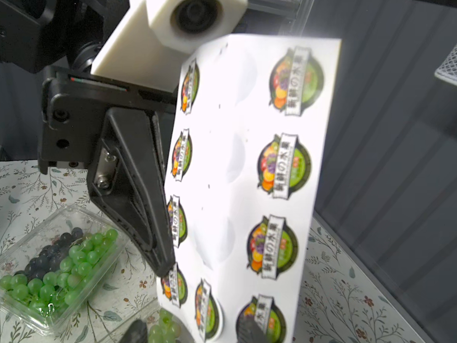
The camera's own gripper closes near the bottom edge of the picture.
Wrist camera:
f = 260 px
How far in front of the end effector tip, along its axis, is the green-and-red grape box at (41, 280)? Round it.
Approximately 20 cm.
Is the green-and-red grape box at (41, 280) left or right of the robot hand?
Left.
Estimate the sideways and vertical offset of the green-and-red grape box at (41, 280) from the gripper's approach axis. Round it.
22 cm left / 18 cm down.
